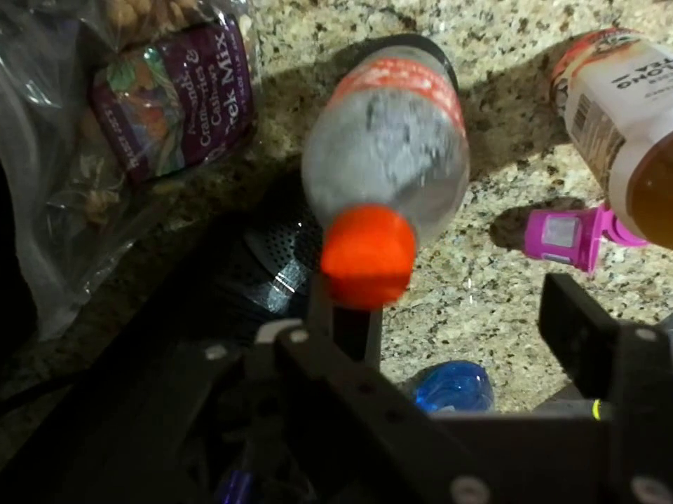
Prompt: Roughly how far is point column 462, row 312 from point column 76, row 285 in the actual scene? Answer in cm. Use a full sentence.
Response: Between point column 462, row 312 and point column 76, row 285, the distance is 30.1 cm.

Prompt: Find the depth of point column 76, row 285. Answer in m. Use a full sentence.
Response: Relative to the camera, point column 76, row 285 sits at a depth of 0.262 m.

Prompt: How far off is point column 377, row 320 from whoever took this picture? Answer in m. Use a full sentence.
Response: The range from the camera to point column 377, row 320 is 0.420 m.

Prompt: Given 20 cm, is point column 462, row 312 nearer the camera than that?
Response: no

